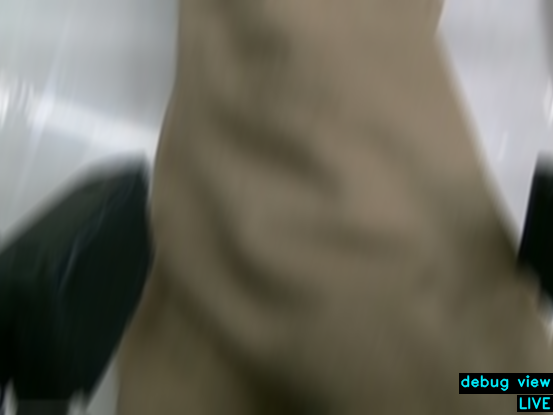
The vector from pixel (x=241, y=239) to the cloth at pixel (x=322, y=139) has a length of 0.8 inches.
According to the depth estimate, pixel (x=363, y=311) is 2.9 inches from the camera.
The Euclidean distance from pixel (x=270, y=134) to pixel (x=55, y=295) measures 1.6 inches.
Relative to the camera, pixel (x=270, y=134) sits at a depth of 3.2 inches.
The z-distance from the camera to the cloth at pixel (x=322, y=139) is 3.1 inches.
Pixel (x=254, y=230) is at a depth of 3.2 inches.
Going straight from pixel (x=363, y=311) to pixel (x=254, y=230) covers 0.8 inches.
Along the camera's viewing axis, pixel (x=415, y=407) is 2.8 inches out.
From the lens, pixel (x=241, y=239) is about 3.2 inches away.
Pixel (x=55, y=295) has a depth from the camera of 2.6 inches.
